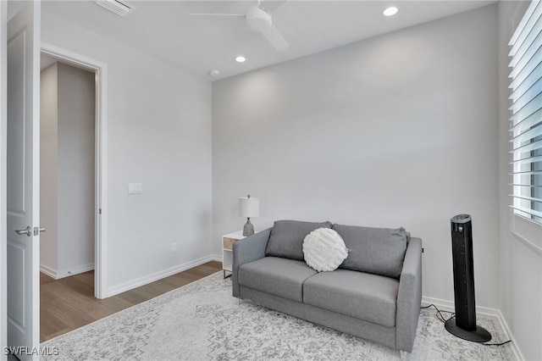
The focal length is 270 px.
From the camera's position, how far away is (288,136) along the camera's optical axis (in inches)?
141

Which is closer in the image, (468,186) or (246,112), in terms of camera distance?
(468,186)

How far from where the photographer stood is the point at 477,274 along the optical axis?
253 cm

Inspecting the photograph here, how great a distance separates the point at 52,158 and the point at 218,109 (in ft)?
7.71

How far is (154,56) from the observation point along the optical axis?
136 inches

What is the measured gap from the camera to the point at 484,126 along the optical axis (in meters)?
2.48

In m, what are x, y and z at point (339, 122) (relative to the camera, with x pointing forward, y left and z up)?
(3.21, -0.80, 0.68)

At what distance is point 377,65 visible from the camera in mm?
2973

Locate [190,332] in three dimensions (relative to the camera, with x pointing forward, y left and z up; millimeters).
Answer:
(2256, 662, -1257)

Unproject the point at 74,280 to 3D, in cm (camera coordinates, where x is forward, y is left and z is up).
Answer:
(347, 250, -128)

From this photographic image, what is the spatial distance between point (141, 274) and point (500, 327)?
368cm

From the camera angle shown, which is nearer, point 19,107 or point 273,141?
point 19,107

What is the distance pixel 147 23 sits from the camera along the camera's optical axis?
272cm

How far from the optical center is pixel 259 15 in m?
2.06

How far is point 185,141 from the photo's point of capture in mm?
3928

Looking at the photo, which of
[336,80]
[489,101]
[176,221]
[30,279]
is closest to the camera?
[30,279]

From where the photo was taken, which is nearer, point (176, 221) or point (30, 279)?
point (30, 279)

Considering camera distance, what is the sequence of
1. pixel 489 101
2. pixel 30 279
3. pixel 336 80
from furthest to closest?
1. pixel 336 80
2. pixel 489 101
3. pixel 30 279

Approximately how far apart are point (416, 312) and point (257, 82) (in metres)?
3.24

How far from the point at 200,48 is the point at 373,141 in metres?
2.29

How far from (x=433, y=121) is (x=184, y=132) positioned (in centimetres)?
309

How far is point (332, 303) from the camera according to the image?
2.15m

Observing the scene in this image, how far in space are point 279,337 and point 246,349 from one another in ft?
0.97
